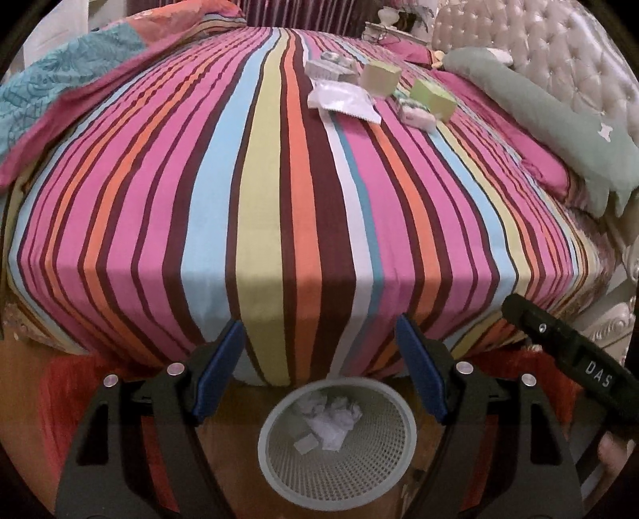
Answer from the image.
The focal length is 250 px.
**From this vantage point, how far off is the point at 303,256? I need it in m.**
approximately 0.161 metres

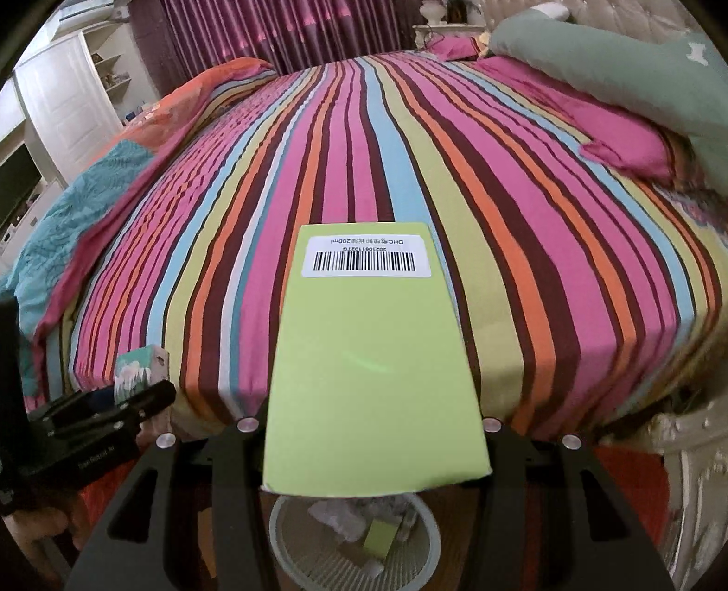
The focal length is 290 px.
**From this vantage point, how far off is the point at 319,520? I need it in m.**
approximately 0.385 metres

